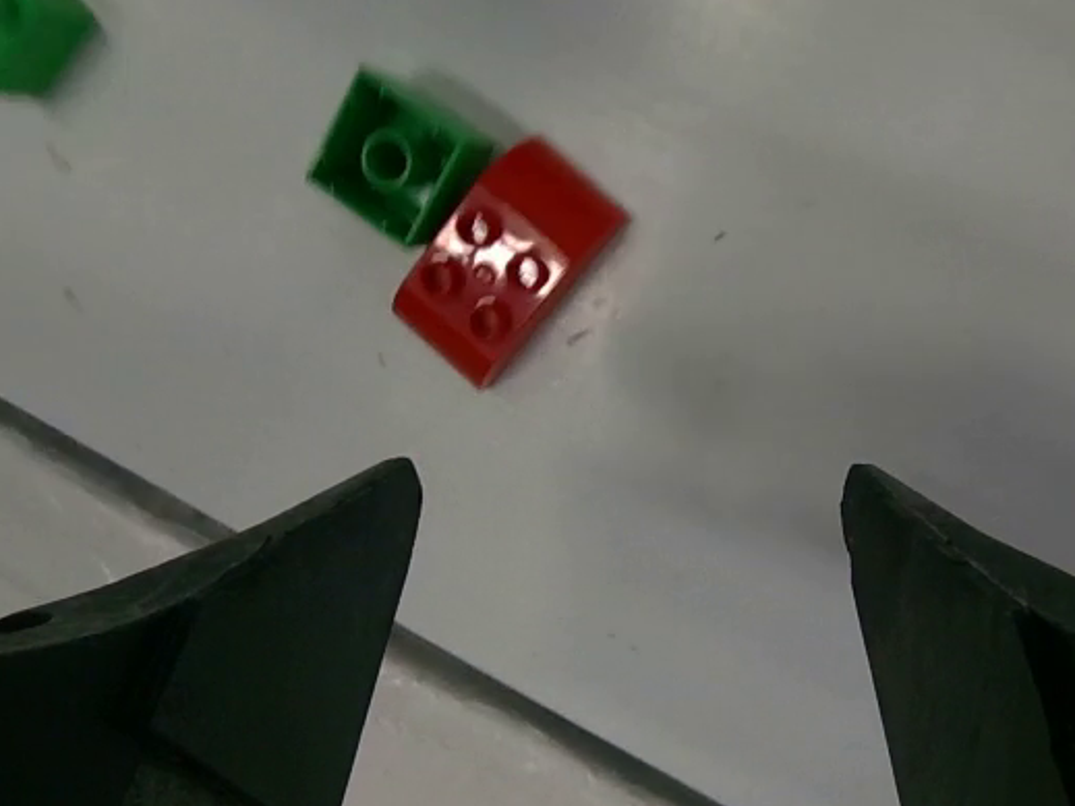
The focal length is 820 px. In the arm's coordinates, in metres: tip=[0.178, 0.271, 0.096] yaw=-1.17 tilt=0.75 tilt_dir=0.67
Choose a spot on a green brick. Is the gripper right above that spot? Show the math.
Green brick: at (402, 158)
Spot straight below the gripper: (709, 404)
Error right in the picture ≈ -0.075 m
Error up in the picture ≈ 0.066 m
Picture right, in the arm's axes = (cos(yaw), sin(yaw)) = (cos(-1.17), sin(-1.17)) = (0.390, -0.921)
Picture up, in the arm's axes = (-sin(yaw), cos(yaw)) = (0.921, 0.390)
Move = error right · picture right + error up · picture up = -0.075 · (0.390, -0.921) + 0.066 · (0.921, 0.390) = (0.032, 0.095) m
Goal = tip + move = (0.178, 0.271) + (0.032, 0.095) = (0.210, 0.366) m
Distance to move = √(0.032² + 0.095²) = 0.100 m
Lined up (within 0.02 m)? 0.100 ≥ 0.02, so no
